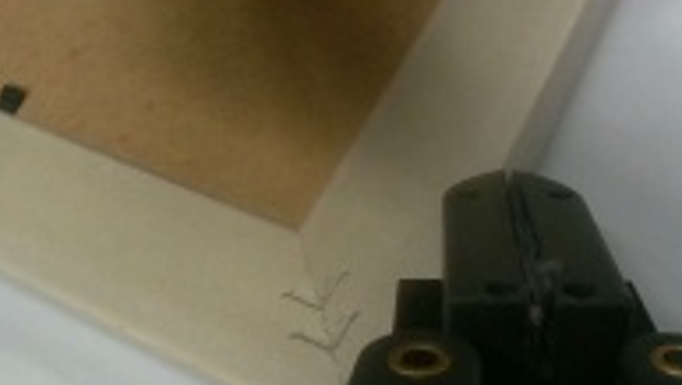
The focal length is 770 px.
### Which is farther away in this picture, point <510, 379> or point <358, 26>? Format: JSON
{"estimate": "point <358, 26>"}

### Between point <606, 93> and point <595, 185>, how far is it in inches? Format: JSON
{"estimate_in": 0.9}

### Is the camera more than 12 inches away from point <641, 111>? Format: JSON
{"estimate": false}

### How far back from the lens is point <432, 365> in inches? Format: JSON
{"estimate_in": 2.8}

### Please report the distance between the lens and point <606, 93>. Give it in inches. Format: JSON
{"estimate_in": 6.2}

